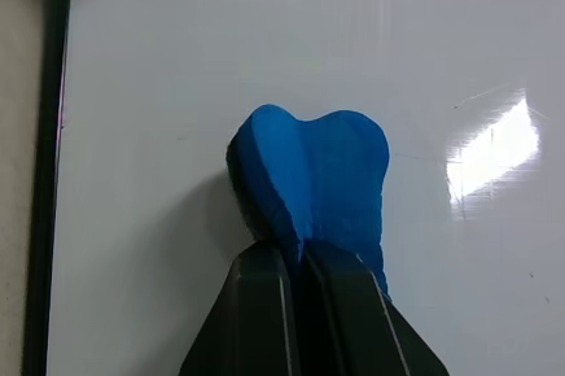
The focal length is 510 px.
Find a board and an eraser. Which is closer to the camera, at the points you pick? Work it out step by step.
Board: at (472, 47), depth: about 13.8 cm
Eraser: at (314, 170), depth: about 10.6 cm
Depths: 10.6 < 13.8
Closer: eraser
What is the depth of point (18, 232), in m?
0.120
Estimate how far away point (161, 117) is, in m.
0.128
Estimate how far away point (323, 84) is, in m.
0.132
